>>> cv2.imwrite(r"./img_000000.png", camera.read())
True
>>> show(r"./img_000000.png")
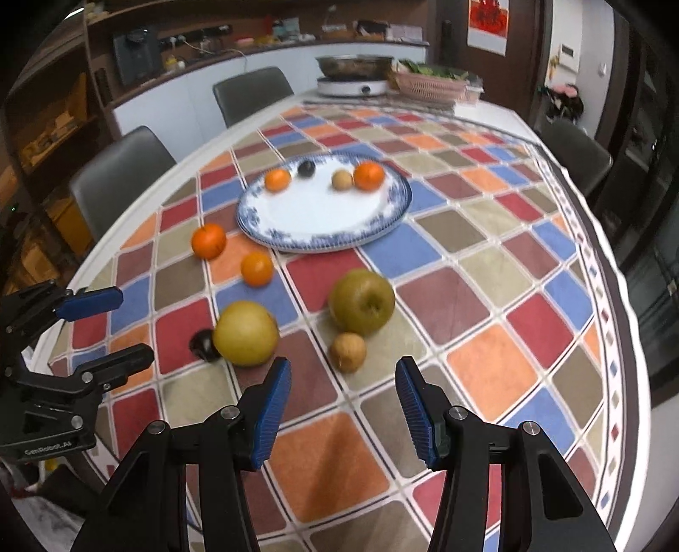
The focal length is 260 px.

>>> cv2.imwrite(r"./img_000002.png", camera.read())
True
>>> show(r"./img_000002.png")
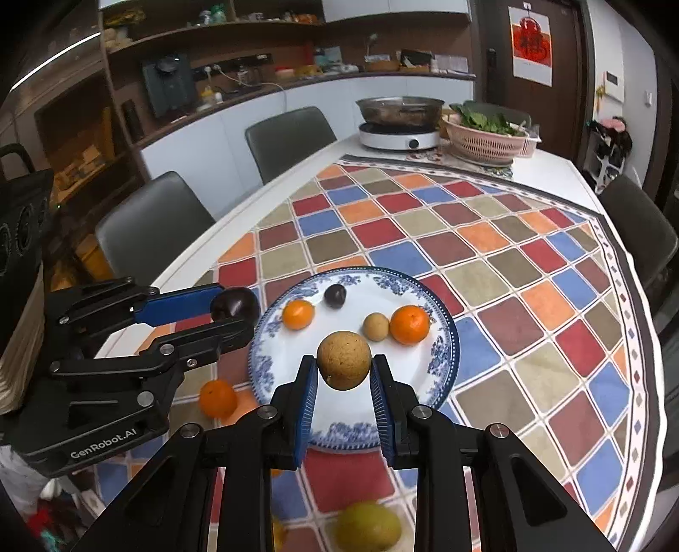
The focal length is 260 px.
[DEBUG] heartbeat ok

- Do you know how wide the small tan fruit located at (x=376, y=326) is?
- Approximately 0.027 m.
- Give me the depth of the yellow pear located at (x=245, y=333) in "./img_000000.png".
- I'd say 0.165 m.
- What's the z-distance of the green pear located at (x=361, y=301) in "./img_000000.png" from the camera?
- About 0.176 m.
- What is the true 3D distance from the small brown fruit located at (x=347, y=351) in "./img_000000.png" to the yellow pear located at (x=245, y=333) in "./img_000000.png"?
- Around 0.071 m.
